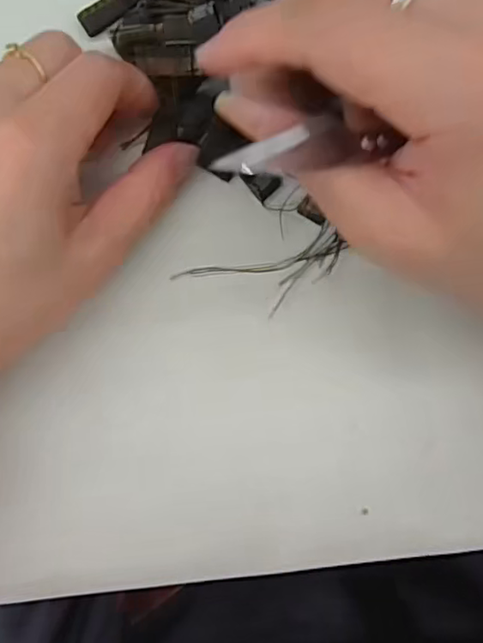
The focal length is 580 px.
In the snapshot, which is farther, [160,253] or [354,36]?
[160,253]

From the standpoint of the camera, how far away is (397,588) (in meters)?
0.33

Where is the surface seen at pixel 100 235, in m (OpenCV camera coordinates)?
(-0.044, -0.027, 0.175)

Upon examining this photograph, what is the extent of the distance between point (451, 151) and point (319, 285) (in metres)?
0.09

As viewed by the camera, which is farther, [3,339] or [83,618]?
[83,618]

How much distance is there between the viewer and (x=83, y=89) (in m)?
0.15

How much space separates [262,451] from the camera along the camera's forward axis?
215 mm

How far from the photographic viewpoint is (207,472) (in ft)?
0.71

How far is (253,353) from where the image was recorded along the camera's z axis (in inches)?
8.28

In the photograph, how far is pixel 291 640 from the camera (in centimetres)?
30.3

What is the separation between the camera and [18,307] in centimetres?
16.5

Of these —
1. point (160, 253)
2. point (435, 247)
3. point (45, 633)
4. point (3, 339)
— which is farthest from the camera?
point (45, 633)

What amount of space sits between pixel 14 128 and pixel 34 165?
1.1cm

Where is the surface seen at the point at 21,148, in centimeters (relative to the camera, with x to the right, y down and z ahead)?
(-5.7, -4.5, 14.1)

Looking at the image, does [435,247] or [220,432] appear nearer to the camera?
[435,247]

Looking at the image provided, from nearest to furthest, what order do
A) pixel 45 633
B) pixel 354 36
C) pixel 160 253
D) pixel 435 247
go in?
pixel 354 36 → pixel 435 247 → pixel 160 253 → pixel 45 633

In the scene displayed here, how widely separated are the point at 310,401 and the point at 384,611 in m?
0.16

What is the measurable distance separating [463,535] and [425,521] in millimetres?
12

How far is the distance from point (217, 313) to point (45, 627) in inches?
12.03

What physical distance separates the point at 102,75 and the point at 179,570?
0.17 meters

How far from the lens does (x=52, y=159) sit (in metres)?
0.15

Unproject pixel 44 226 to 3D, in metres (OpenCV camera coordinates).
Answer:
(-0.054, -0.026, 0.153)

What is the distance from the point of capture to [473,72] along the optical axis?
0.372ft
